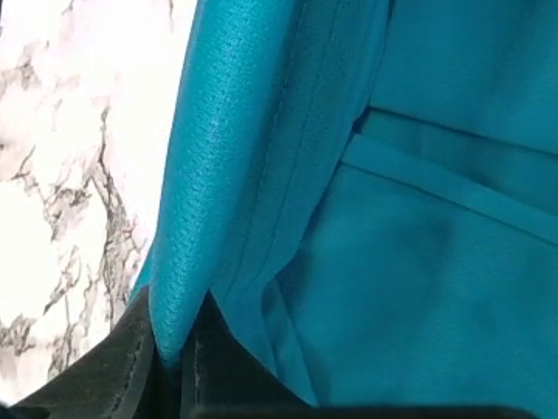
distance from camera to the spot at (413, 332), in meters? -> ~0.165 m
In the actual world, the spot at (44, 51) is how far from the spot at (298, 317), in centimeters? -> ~13.4 cm
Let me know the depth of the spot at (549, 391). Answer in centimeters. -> ~15.1 cm
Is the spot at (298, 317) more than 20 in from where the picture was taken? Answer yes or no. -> no
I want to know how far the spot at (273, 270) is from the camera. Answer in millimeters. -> ~164 mm
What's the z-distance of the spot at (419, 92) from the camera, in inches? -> ~6.2 in
